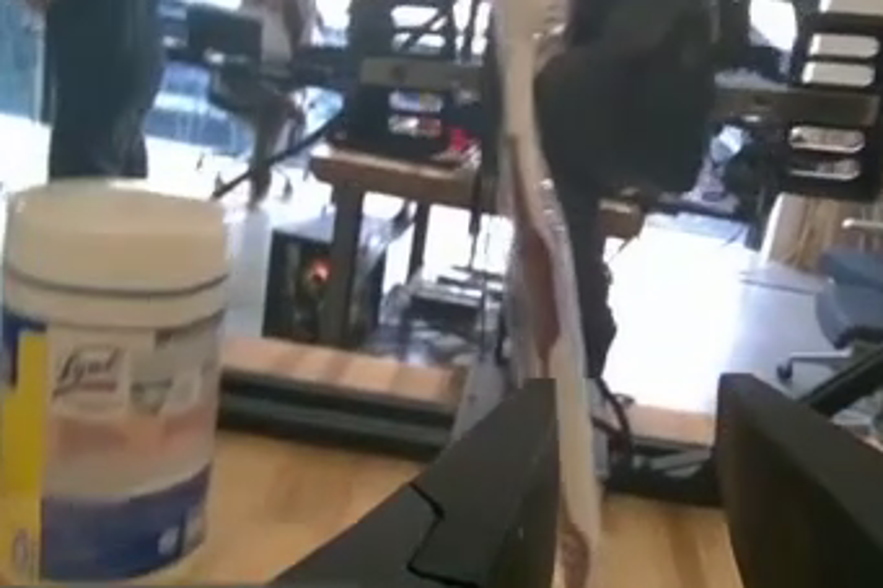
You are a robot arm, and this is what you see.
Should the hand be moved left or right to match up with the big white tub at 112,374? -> Left.
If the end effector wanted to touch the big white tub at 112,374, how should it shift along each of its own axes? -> Left: 9.2 inches, down: 5.5 inches, forward: 10.4 inches.
